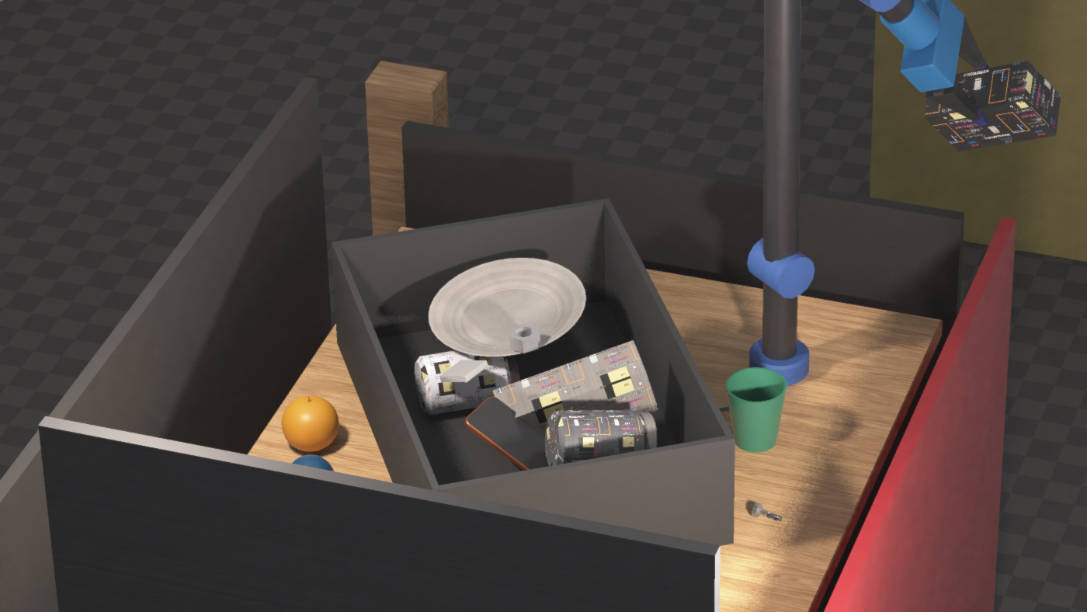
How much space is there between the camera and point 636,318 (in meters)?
5.537

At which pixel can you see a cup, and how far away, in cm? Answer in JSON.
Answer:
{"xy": [755, 407], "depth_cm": 534.8}

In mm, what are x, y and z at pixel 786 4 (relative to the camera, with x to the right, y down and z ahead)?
(317, -393, 5202)

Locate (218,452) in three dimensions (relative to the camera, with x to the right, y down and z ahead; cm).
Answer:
(-38.2, 17.2, 469.6)

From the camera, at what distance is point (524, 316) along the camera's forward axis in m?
5.511

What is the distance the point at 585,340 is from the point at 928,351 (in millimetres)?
481

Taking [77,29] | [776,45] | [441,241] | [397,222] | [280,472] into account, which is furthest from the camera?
[77,29]

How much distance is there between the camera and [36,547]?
16.731ft

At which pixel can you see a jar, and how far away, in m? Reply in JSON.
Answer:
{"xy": [461, 392], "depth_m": 5.443}

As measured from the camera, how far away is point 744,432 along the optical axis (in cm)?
538.6

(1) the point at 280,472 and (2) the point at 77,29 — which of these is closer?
(1) the point at 280,472

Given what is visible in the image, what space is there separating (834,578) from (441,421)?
0.850 m

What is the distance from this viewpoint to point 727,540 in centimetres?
523.3

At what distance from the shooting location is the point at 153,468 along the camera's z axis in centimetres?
472.5

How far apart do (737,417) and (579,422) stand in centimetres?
28.0

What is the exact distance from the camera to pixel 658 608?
4.585m

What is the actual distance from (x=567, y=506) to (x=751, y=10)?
2.937 meters

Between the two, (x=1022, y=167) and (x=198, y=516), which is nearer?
(x=198, y=516)

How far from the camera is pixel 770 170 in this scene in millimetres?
5354
